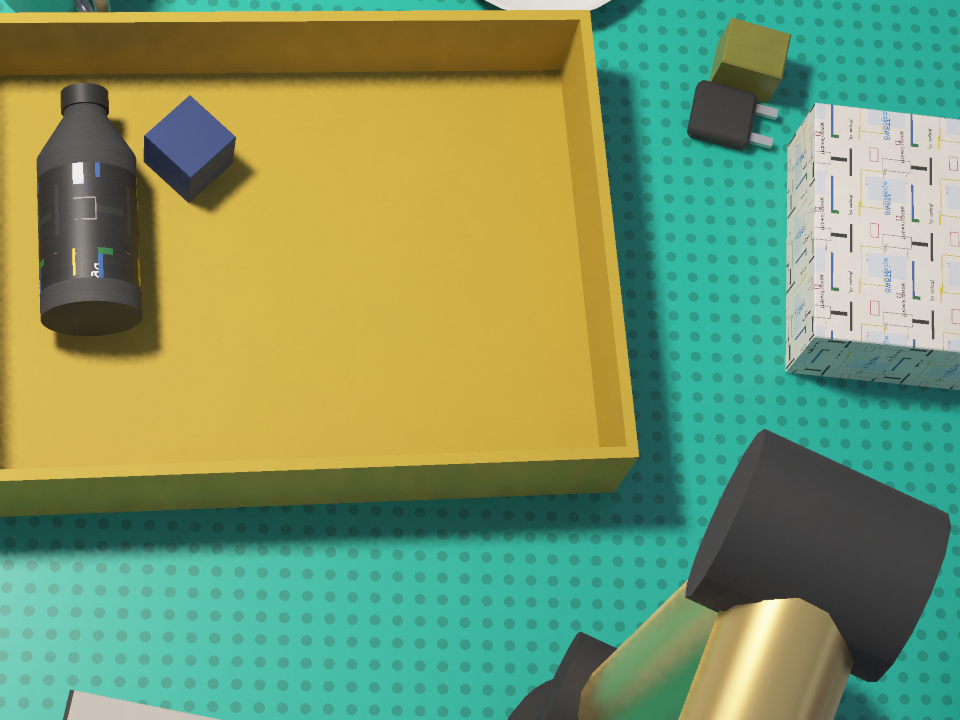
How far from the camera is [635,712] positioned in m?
1.154

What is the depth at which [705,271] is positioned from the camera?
5.073 ft

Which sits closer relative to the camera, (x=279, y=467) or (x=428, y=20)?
(x=279, y=467)

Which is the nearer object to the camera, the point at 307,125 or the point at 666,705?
the point at 666,705

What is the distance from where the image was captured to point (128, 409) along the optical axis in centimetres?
145.4

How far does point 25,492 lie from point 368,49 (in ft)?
1.210

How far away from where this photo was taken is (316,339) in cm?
148.7

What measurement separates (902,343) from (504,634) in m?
0.308

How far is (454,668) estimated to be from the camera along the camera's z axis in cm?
143.3

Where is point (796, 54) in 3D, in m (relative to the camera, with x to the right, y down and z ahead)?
(0.216, -0.209, 1.611)

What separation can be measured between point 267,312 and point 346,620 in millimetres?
203

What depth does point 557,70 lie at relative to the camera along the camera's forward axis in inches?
62.06

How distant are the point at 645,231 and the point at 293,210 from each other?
0.231 m

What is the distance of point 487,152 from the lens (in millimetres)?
1548

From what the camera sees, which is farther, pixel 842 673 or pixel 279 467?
pixel 279 467

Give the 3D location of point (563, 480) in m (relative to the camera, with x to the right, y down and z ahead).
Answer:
(0.051, 0.074, 1.451)

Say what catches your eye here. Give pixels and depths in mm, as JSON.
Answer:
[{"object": "bottle", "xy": [88, 221], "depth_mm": 1425}, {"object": "cube", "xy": [189, 148], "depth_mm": 1474}]

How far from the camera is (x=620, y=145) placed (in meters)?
1.568
